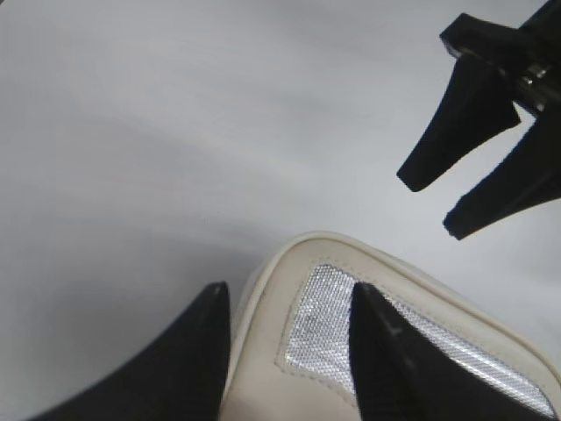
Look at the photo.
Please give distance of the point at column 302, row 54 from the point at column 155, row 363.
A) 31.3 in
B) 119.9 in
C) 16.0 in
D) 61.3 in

C

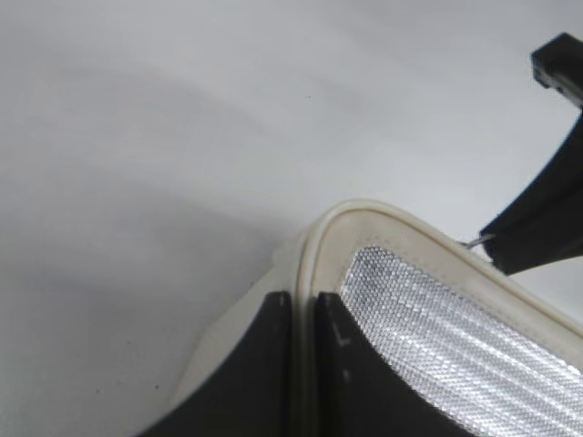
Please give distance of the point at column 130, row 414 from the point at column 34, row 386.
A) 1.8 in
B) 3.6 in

A

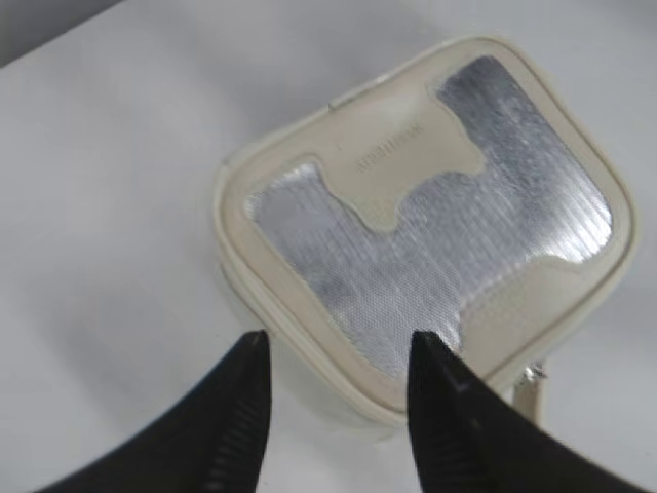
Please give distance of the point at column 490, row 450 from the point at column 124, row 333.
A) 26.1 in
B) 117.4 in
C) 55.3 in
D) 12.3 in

D

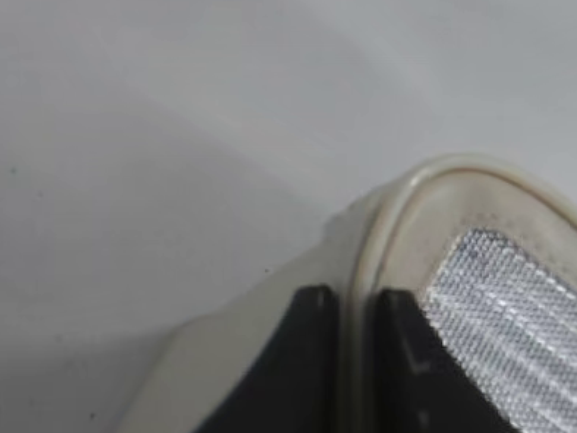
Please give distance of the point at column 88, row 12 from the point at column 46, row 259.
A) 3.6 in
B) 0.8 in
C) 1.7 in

A

